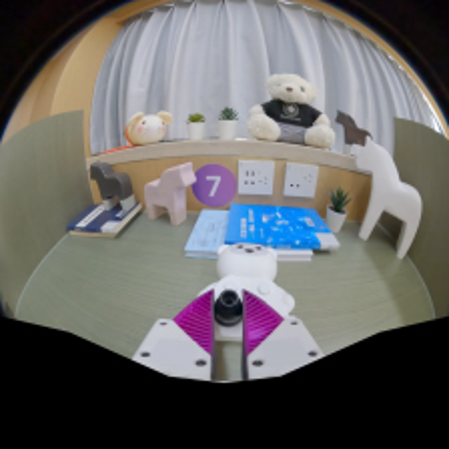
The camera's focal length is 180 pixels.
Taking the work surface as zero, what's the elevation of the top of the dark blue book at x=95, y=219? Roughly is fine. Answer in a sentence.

The top of the dark blue book at x=95, y=219 is 0.03 metres above the work surface.

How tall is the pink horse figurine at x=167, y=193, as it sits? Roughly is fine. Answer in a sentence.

In this pose, the height of the pink horse figurine at x=167, y=193 is 0.14 metres.

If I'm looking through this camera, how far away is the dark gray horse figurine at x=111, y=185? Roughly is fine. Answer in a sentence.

Measured from the camera, the dark gray horse figurine at x=111, y=185 is 0.39 metres away.

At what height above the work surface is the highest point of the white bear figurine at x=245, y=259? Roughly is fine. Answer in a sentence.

Measured up from the work surface, the highest point of the white bear figurine at x=245, y=259 is at 0.06 metres.

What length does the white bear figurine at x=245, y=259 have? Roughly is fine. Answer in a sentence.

Tip to tip, the white bear figurine at x=245, y=259 measures about 0.08 metres.

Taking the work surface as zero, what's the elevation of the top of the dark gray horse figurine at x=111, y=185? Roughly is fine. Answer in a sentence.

Measured up from the work surface, the highest point of the dark gray horse figurine at x=111, y=185 is at 0.16 metres.

